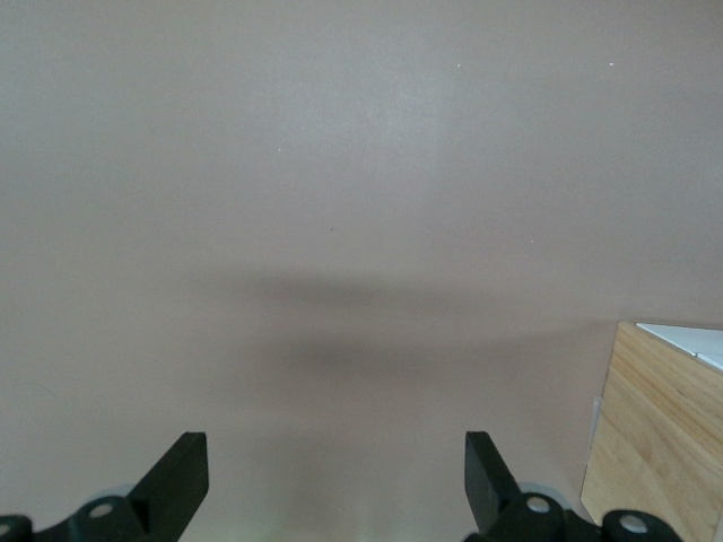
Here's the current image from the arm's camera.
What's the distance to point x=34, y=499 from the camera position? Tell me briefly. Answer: That's 602 millimeters.
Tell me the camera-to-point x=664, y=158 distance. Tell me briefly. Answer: I'd estimate 487 millimeters.
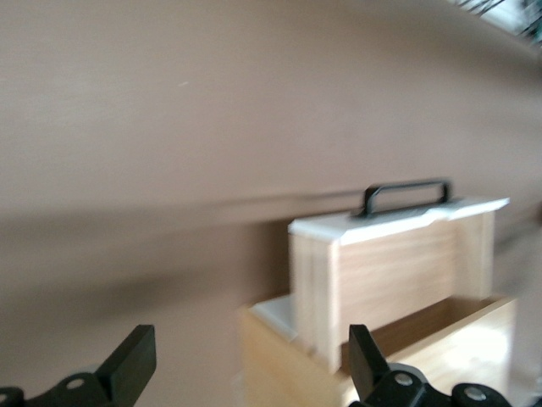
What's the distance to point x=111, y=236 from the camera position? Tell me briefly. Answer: That's 352 millimeters.
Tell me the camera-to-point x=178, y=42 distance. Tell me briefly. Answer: I'd estimate 361 millimeters.
